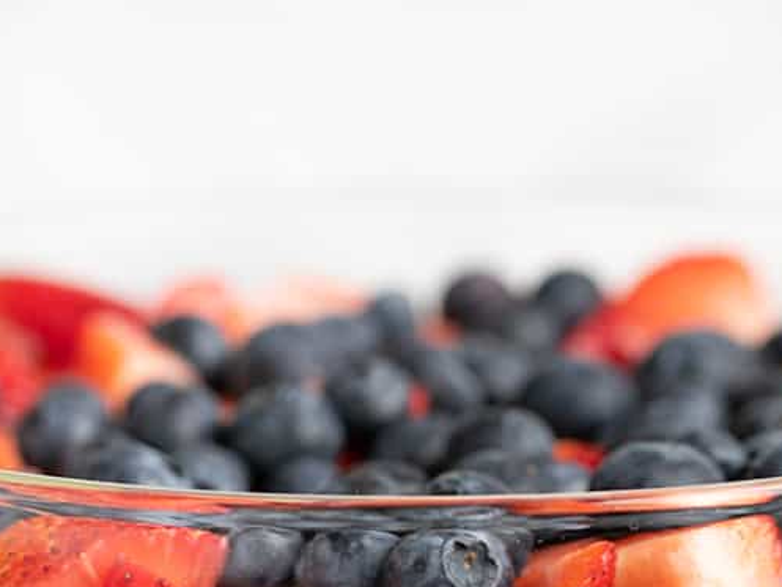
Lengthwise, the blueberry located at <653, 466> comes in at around 1.6 cm.
